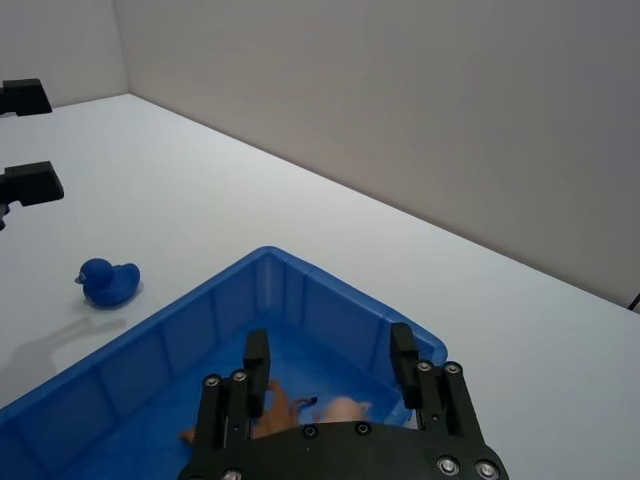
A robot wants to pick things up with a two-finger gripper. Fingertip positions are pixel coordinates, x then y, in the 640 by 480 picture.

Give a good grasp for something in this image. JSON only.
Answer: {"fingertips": [[71, 300], [148, 270]]}

